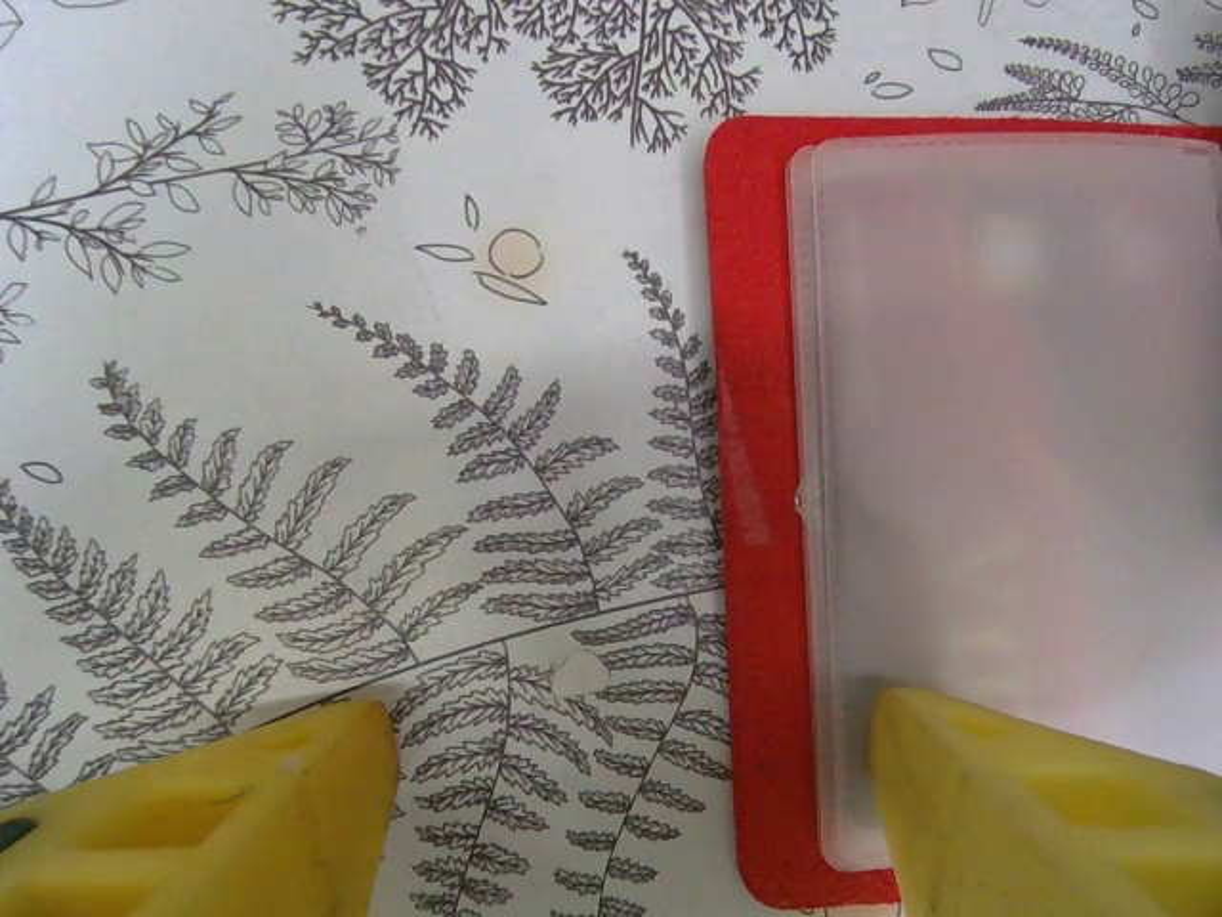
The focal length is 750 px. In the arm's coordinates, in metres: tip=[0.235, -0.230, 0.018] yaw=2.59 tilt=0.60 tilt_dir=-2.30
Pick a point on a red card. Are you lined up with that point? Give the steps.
Red card: at (787, 874)
Where the gripper would land if lowered straight down: (627, 723)
Offset right in the picture ≈ 0.021 m
Offset up in the picture ≈ -0.020 m
Picture right, in the arm's axes = (cos(yaw), sin(yaw)) = (cos(2.59), sin(2.59)) = (-0.852, 0.524)
Picture up, in the arm's axes = (-sin(yaw), cos(yaw)) = (-0.524, -0.852)
Move = offset right × picture right + offset up × picture up = 0.021 × (-0.852, 0.524) + (-0.020) × (-0.524, -0.852) = (-0.007, 0.028) m
Goal = tip + move = (0.235, -0.230) + (-0.007, 0.028) = (0.228, -0.202) m
Length of the move = √((-0.007)² + 0.028²) = 0.029 m
Lined up (within 0.02 m)? 0.029 ≥ 0.02, so no
